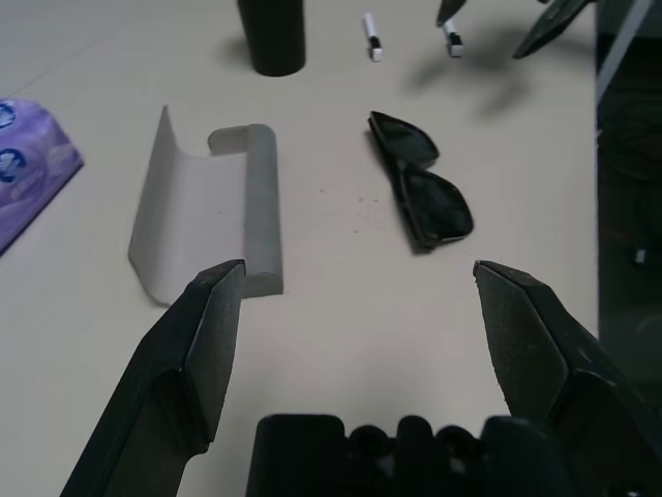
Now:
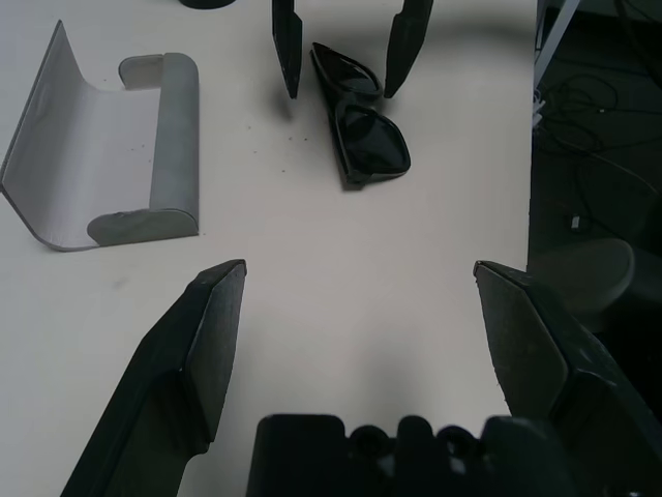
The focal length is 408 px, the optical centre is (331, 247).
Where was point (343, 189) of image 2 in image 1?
[414, 253]
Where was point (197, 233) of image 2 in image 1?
[281, 292]
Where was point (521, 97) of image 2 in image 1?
[581, 156]
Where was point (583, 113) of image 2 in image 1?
[643, 141]
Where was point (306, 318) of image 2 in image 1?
[383, 375]
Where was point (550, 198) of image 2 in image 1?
[609, 230]
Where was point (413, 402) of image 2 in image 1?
hidden
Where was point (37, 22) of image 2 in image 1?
[138, 96]
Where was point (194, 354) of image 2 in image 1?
on the gripper
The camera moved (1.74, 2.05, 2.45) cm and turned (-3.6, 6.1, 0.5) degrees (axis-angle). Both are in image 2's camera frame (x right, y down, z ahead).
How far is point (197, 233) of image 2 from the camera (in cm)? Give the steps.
Same point in image 1: (281, 292)
Lens distortion: small
Corrected for the turn = (281, 292) rotated by (3.6, -6.1, -0.5) degrees = (237, 267)
Disparity in x = 237 - 197 = 40 px
Pixels from centre = 237 - 331 = -94 px
Depth = (focal length * move right - pixels from centre * move ahead) / disparity = (408 * 1.74 - (-94) * 2.45) / 40 = (709.92 - (-230.3)) / 40 = 940.22 / 40 = 23.5 cm
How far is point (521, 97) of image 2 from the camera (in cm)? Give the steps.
Same point in image 1: (581, 156)
Lens distortion: small
Corrected for the turn = (581, 156) rotated by (3.6, -6.1, -0.5) degrees = (527, 133)
Disparity in y = 133 - 97 = 36 px
Pixels from centre = 133 - 247 = -114 px
Depth = (focal length * move down - pixels from centre * move ahead) / disparity = (408 * 2.05 - (-114) * 2.45) / 36 = (836.4 - (-279.3)) / 36 = 1115.7 / 36 = 31.0 cm
